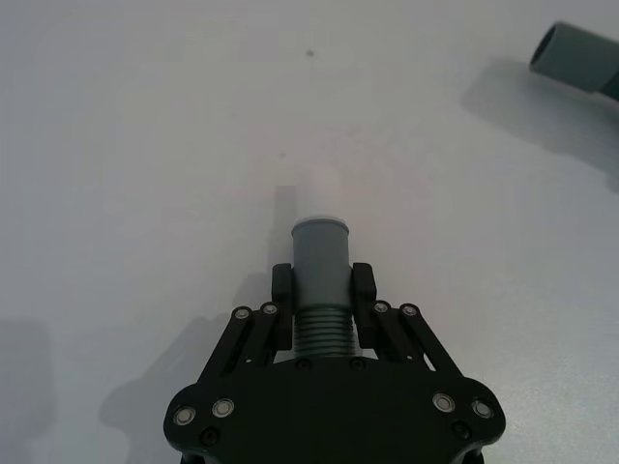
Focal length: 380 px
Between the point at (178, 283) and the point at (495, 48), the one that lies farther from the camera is the point at (495, 48).
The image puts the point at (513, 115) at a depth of 24 centimetres.
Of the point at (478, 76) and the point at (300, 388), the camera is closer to the point at (300, 388).
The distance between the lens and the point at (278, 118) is 22 centimetres.
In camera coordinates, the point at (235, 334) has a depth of 14 centimetres.
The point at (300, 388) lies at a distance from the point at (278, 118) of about 16 centimetres.
